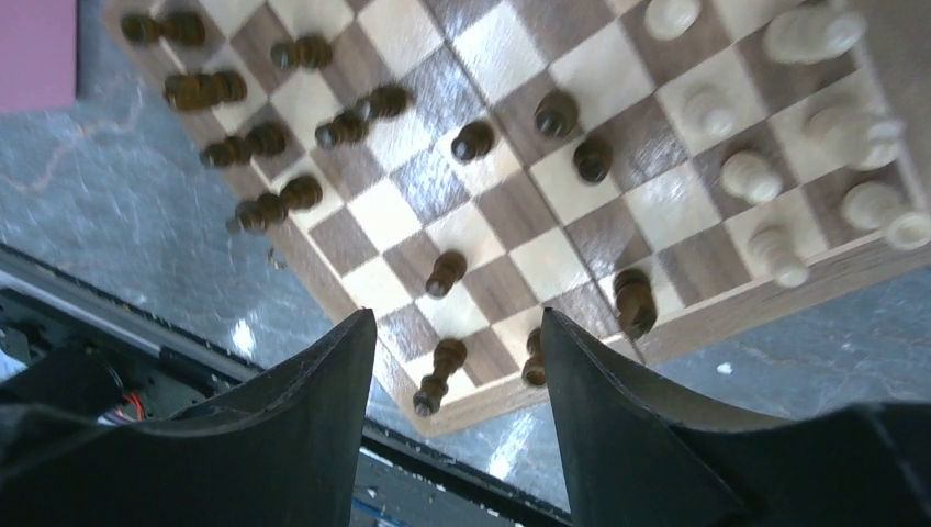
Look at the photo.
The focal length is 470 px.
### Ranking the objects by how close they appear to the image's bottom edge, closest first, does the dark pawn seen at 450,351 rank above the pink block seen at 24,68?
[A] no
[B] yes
B

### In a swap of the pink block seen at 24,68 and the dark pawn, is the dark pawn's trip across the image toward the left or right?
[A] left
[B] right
A

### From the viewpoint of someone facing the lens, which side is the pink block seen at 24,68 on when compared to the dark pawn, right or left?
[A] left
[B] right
B

